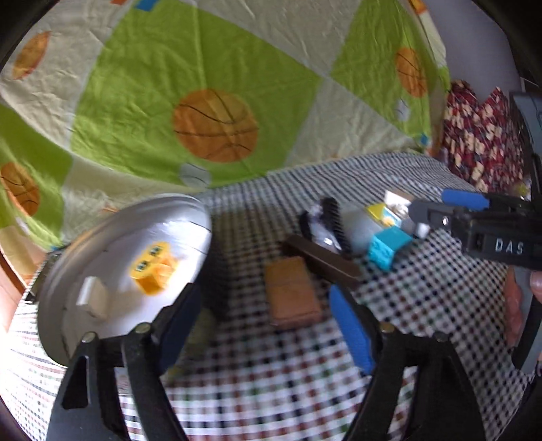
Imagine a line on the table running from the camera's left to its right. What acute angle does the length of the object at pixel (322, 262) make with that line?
45°
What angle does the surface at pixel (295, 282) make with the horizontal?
3°
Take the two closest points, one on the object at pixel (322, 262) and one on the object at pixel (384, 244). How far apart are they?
3 centimetres
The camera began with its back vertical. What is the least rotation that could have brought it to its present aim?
33°
